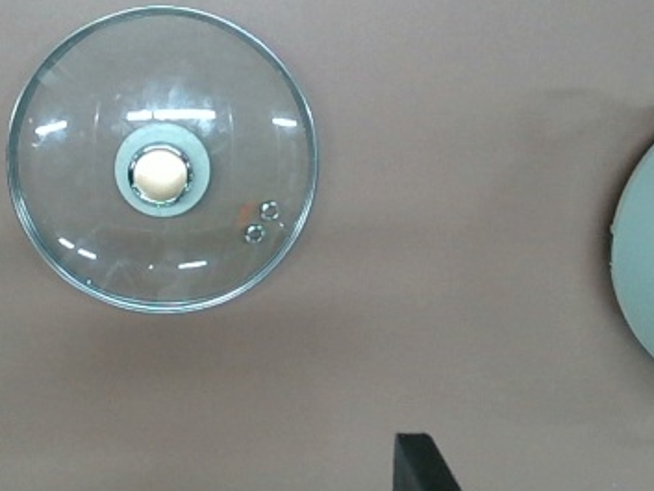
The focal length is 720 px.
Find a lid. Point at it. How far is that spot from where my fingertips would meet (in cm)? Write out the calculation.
Where the fingertips would meet: pixel (184, 450), depth: about 16.4 cm
Lid: pixel (163, 160), depth: about 51.5 cm
Forward = object depth - fingertip depth = 51.5 - 16.4 = 35.1 cm
Right of the fingertips: about -3.7 cm
Down from the fingertips: about -7.5 cm
Total distance = sqrt(forward^2 + right^2 + down^2) = sqrt(35.1^2 + (-3.7)^2 + (-7.5)^2) = 36.1 cm
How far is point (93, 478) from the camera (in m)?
0.599
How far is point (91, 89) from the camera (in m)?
0.550
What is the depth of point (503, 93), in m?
0.563
